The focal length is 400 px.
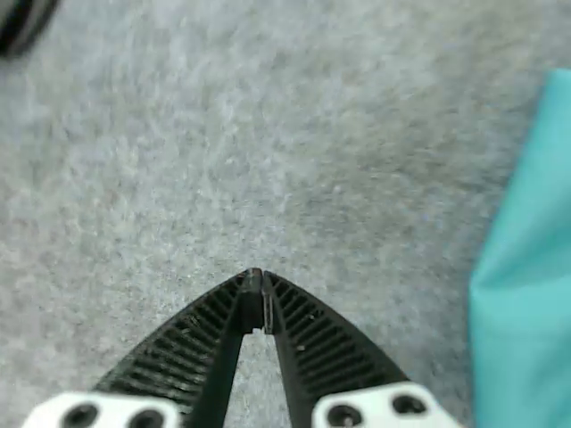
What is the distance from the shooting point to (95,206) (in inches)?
6.07

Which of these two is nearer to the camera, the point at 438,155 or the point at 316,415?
the point at 316,415

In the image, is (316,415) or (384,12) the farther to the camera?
(384,12)

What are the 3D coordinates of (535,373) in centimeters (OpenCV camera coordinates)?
(9.0, 5.7, 14.1)

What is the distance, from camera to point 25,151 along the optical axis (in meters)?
0.152

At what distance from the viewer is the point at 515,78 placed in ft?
0.493

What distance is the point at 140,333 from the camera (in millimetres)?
161

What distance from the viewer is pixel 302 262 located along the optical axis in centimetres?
15.7

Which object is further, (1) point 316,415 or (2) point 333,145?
(2) point 333,145

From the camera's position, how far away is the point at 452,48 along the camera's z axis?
0.149 m

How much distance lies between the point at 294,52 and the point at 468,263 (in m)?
0.105

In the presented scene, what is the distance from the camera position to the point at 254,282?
11.8 cm

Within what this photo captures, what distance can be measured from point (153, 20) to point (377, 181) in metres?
0.101

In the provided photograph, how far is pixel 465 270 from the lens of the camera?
159 millimetres

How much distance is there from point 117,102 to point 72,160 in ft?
0.090

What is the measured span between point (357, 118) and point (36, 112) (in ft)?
0.389

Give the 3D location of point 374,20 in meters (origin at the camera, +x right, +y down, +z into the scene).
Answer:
(0.036, -0.068, 0.147)

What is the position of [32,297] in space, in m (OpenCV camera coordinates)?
(-0.095, 0.034, 0.158)

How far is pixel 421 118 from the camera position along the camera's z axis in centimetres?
15.1

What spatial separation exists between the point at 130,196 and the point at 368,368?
10.8cm

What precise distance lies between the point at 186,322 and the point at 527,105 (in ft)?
0.469
